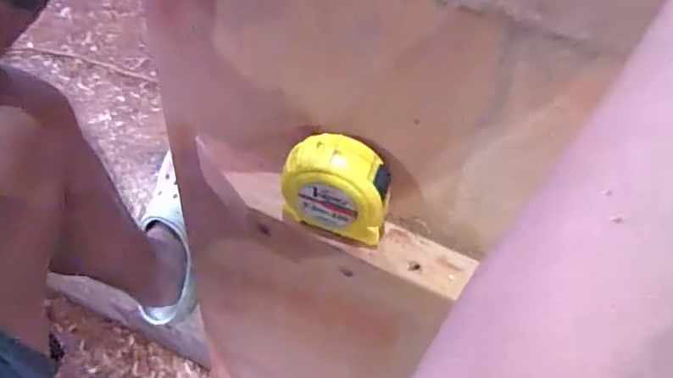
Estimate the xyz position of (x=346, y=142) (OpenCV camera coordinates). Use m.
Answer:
(0.007, -0.032, 0.386)

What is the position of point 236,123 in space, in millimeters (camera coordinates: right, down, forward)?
(-82, -54, 463)

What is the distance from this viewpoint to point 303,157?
0.383m

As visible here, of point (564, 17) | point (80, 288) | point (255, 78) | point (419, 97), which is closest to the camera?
point (564, 17)

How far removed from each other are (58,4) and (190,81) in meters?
0.938

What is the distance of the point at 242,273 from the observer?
0.635 meters

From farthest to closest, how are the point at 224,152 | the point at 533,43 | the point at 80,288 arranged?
the point at 80,288 > the point at 224,152 > the point at 533,43

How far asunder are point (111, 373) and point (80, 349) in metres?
0.095

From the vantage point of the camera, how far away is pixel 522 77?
0.311 m

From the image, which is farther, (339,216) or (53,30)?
(53,30)

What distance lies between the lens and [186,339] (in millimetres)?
1111

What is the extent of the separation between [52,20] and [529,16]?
1178 millimetres

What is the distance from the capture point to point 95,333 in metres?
1.375

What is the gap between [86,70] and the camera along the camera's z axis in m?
1.075

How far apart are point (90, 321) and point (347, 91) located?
122.0 centimetres

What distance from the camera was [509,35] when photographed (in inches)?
11.69

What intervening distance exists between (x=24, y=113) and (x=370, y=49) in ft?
0.751

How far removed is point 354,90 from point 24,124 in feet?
0.725

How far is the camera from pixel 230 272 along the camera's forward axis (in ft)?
2.117

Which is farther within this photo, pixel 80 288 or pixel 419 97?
pixel 80 288

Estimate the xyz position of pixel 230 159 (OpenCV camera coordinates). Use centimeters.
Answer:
(-8.9, -2.5, 47.2)

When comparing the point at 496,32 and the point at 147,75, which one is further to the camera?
the point at 147,75

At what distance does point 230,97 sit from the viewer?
45.1 centimetres
